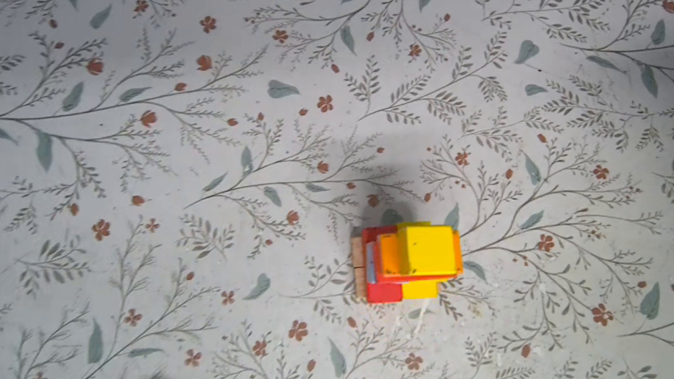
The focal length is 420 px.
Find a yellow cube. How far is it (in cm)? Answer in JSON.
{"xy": [429, 244], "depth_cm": 27.3}
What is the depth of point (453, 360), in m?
0.37
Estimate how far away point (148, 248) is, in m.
0.38
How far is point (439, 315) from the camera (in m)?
0.38
